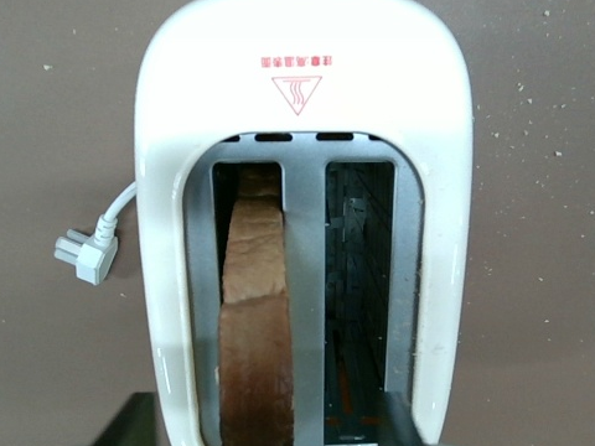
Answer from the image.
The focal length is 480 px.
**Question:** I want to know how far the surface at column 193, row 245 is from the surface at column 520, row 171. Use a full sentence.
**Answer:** A string stretched from the surface at column 193, row 245 to the surface at column 520, row 171 would measure 25.2 cm.

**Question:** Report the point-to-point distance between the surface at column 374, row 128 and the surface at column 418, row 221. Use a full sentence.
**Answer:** A straight line from the surface at column 374, row 128 to the surface at column 418, row 221 would be 3.8 cm long.

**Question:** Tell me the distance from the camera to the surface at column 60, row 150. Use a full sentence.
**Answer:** In this image, the depth of the surface at column 60, row 150 is roughly 33.1 cm.

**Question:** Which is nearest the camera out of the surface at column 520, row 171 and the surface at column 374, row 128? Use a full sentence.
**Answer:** Between the surface at column 520, row 171 and the surface at column 374, row 128, the one that comes first in depth is the surface at column 374, row 128.

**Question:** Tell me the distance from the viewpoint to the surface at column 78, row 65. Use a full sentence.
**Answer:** The distance between the lens and the surface at column 78, row 65 is 31.5 cm.

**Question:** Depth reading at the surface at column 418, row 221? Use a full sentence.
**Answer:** The estimated depth of the surface at column 418, row 221 from the camera is 17.8 cm.

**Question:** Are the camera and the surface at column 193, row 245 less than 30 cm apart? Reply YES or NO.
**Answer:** YES

